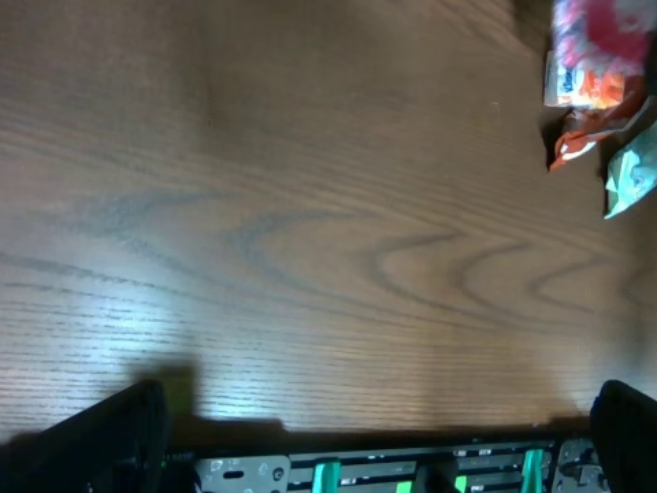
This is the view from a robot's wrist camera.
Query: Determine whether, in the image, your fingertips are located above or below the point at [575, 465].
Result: above
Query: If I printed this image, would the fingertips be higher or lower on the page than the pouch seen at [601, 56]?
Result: lower
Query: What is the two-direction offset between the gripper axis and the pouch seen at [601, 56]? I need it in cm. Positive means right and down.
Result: [19.8, -5.2]
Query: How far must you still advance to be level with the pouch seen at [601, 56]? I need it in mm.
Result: 357
